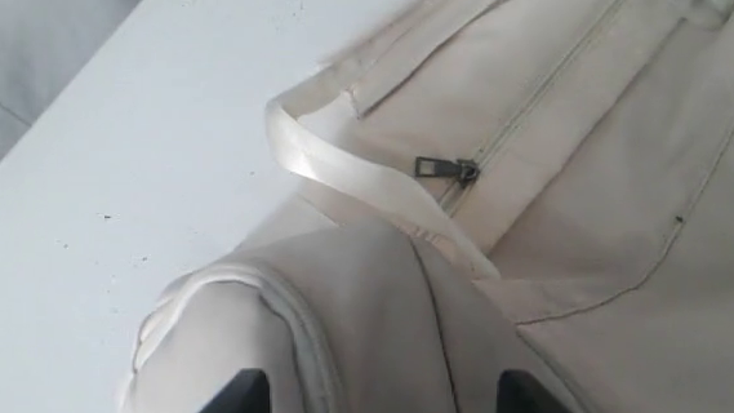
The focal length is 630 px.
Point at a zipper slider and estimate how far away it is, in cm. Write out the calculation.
Location: (465, 171)
Opposite edges: (416, 165), (477, 175)
Size in pixels = √((477 - 416)² + (175 - 165)²) = 62 px
True size ≈ 3.3 cm
Depth = focal length × true size / size in pixels = 630 × 3.3 / 62 = 33.5 cm
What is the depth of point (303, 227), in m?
0.39
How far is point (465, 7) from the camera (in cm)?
34.3
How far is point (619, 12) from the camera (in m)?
0.32
